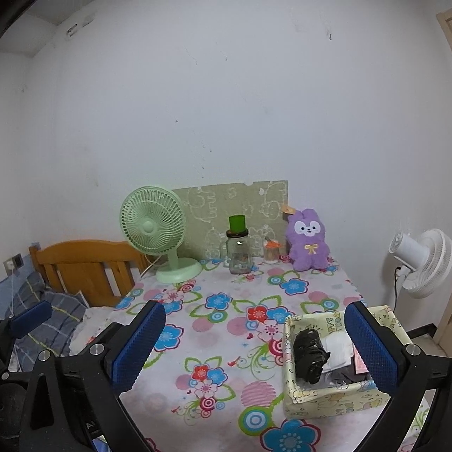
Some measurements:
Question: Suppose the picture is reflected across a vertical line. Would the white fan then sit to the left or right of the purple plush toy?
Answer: left

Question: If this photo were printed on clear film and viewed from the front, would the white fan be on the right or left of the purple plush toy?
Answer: right

